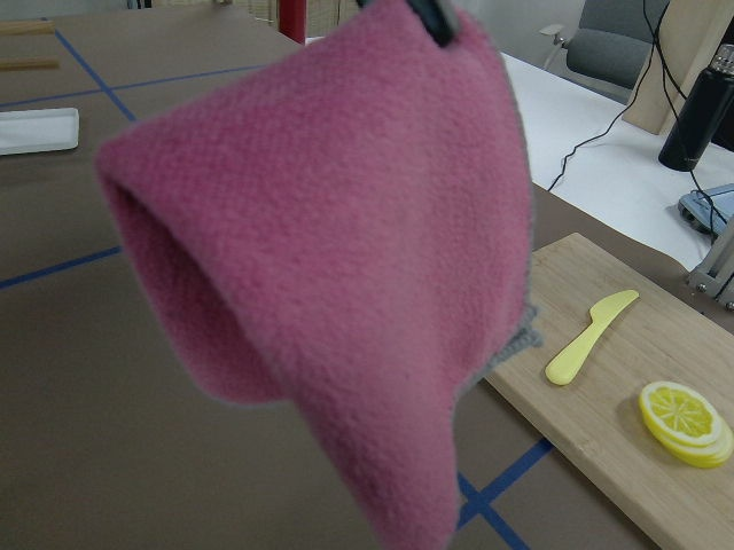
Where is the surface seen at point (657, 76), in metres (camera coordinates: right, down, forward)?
(0.614, -0.419, 1.123)

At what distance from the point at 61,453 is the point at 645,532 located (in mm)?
408

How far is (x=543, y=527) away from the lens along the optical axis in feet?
1.187

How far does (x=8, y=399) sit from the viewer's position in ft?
1.301

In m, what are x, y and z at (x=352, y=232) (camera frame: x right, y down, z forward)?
(-0.003, -0.009, 0.110)

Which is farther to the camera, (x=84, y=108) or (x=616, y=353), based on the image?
(x=84, y=108)

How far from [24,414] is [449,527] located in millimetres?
375

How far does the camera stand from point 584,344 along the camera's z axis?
1.539 feet

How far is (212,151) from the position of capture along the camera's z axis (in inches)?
3.89

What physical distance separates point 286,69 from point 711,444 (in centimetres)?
42.1

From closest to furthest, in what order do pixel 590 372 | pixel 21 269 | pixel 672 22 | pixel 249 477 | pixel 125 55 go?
pixel 249 477
pixel 590 372
pixel 21 269
pixel 125 55
pixel 672 22

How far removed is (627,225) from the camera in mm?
871

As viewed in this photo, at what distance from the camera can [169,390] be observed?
1.371 ft

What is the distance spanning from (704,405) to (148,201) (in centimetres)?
45.2

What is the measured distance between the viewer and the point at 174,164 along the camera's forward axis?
0.317 ft

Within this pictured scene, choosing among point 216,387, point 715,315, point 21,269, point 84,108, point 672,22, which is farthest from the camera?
point 672,22

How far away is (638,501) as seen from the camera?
14.44 inches

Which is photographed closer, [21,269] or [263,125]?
[263,125]

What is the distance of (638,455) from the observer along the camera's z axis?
39.4 cm

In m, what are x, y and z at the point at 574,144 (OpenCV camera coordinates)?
(0.423, -0.264, 1.090)

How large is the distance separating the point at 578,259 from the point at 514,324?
0.439 m

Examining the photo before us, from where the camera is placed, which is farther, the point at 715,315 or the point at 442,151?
the point at 715,315

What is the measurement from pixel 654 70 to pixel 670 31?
0.078m
